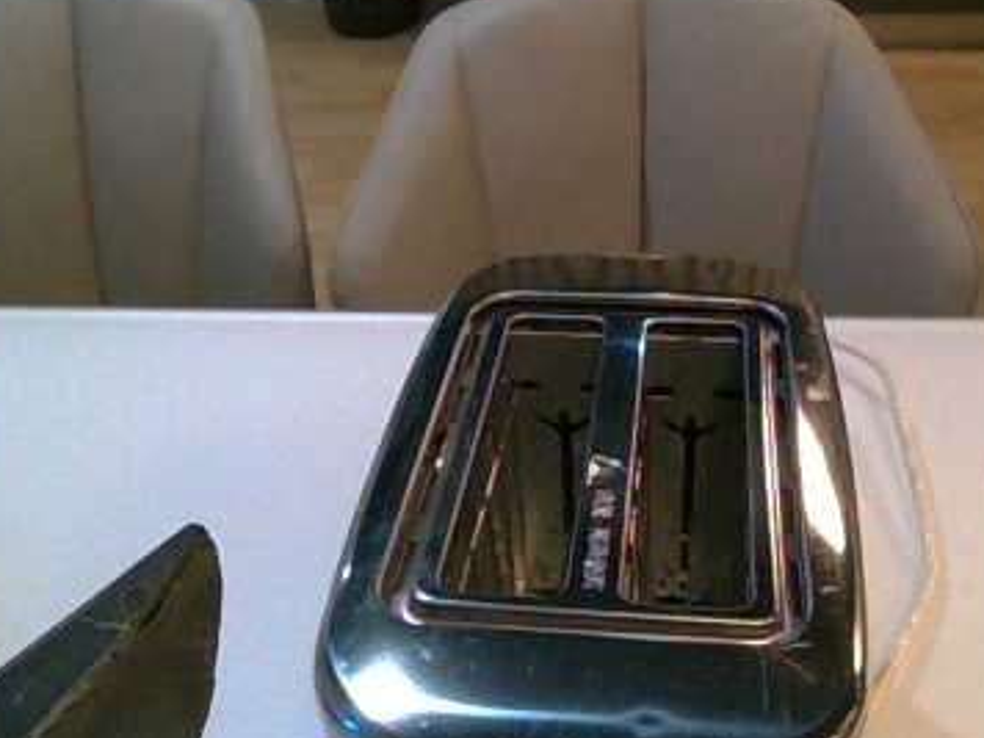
**Question:** How far is the toaster from the end effector fingertips in inches?
**Answer:** 8.3

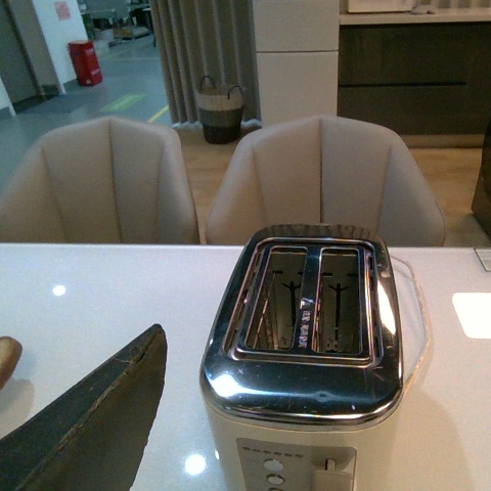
**Question:** How far is the toaster at pixel (305, 349) from the end effector fingertips in inches?
**Answer:** 8.4

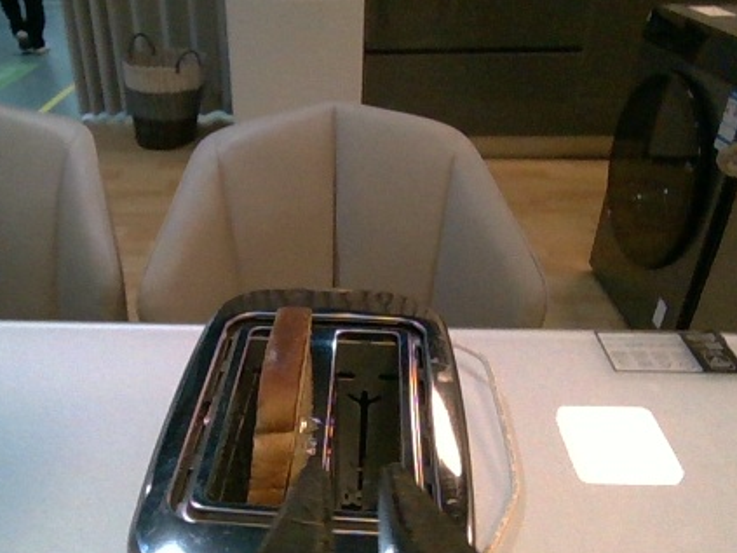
**Question:** How far is the bread at pixel (283, 400) from the end effector fingertips in inches?
**Answer:** 8.9

